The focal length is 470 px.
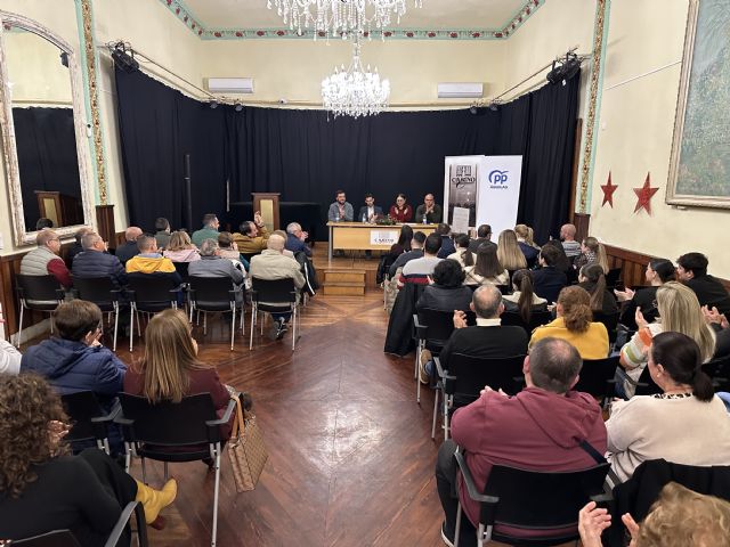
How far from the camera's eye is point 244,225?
6887 millimetres

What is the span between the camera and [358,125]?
11359 millimetres

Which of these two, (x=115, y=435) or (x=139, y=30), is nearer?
(x=115, y=435)

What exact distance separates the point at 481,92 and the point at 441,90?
89cm

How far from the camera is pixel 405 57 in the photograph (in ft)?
35.0

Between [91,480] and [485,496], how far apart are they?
1.32 m

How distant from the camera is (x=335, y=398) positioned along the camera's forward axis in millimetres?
3889

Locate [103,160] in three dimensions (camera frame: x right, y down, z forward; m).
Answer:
(-3.71, -1.61, 6.64)

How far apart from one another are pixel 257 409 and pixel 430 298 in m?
1.63

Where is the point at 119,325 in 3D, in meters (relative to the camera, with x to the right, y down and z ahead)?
(-2.83, 0.60, 5.40)

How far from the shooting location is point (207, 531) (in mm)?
2395

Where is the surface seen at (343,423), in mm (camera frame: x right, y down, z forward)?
(-157, 1119, 3496)

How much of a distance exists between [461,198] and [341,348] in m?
5.52

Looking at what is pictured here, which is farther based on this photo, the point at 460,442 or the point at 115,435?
the point at 115,435

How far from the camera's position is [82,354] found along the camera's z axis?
2312 millimetres

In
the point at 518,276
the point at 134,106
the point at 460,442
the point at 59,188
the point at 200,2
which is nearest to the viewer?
the point at 460,442

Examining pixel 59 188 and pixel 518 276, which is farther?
pixel 59 188

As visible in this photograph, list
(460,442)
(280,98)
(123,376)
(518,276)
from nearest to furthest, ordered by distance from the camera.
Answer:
1. (460,442)
2. (123,376)
3. (518,276)
4. (280,98)

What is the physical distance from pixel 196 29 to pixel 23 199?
264 inches

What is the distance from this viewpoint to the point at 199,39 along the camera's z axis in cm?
1049

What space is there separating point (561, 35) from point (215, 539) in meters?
8.24

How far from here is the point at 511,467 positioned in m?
1.62

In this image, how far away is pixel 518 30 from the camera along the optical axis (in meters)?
9.62
